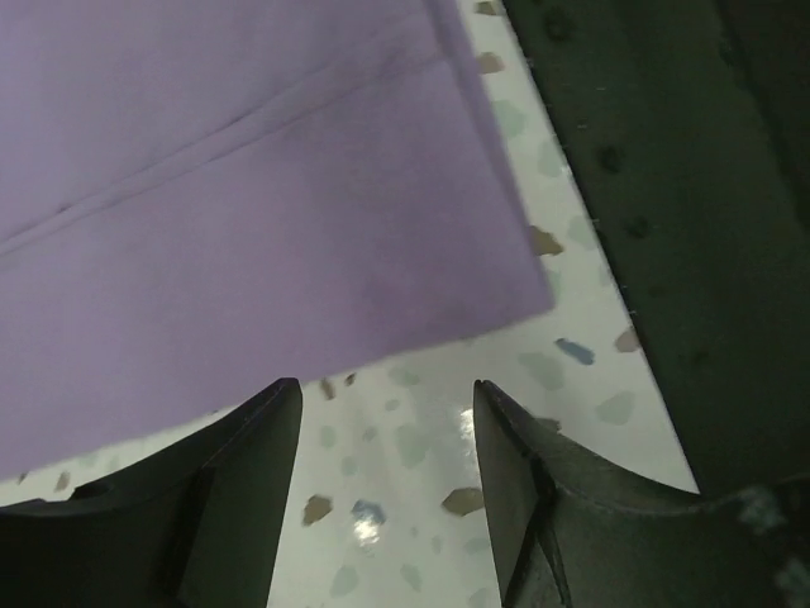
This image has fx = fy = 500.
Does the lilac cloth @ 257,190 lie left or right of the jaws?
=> Left.
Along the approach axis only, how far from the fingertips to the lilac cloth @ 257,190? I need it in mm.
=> Around 105 mm.
